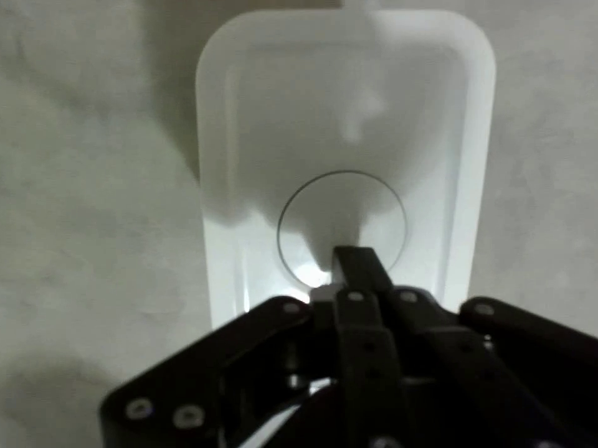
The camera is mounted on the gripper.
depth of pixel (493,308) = 4.8 inches
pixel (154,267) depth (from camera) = 13.5 inches
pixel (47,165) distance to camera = 12.1 inches
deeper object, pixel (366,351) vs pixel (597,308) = pixel (597,308)
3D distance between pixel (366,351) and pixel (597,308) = 15.9 inches
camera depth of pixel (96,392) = 14.7 inches
